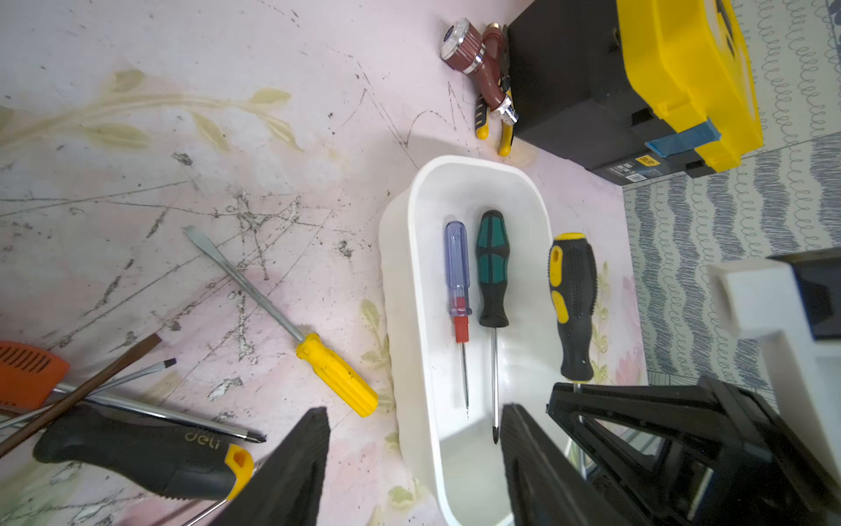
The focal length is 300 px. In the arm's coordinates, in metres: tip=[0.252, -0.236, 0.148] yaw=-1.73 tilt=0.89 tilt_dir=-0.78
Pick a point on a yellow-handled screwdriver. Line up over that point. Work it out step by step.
Yellow-handled screwdriver: at (331, 367)
Spot straight below the gripper: (302, 371)
Error right in the image ≈ 0.015 m
Error up in the image ≈ 0.002 m
Image right, in the arm's axes = (cos(yaw), sin(yaw)) = (cos(-1.73), sin(-1.73)) = (-0.159, -0.987)
Image up, in the arm's axes = (-sin(yaw), cos(yaw)) = (0.987, -0.159)
Move = error right * image right + error up * image up = 0.015 * (-0.159, -0.987) + 0.002 * (0.987, -0.159) = (0.000, -0.015) m
New position = tip + move = (0.252, -0.236) + (0.000, -0.015) = (0.252, -0.251) m
Distance to move = sqrt(0.000^2 + (-0.015)^2) = 0.015 m
Already lined up (within 0.02 m)? 0.015 < 0.02, so yes
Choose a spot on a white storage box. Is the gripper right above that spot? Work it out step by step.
White storage box: at (460, 187)
Spot straight below the gripper: (302, 371)
Error right in the image ≈ 0.119 m
Error up in the image ≈ 0.143 m
Image right, in the arm's axes = (cos(yaw), sin(yaw)) = (cos(-1.73), sin(-1.73)) = (-0.159, -0.987)
Image up, in the arm's axes = (-sin(yaw), cos(yaw)) = (0.987, -0.159)
Move = error right * image right + error up * image up = 0.119 * (-0.159, -0.987) + 0.143 * (0.987, -0.159) = (0.122, -0.140) m
New position = tip + move = (0.252, -0.236) + (0.122, -0.140) = (0.374, -0.376) m
Distance to move = sqrt(0.122^2 + (-0.140)^2) = 0.186 m
Lined up (within 0.02 m)? 0.186 >= 0.02, so no
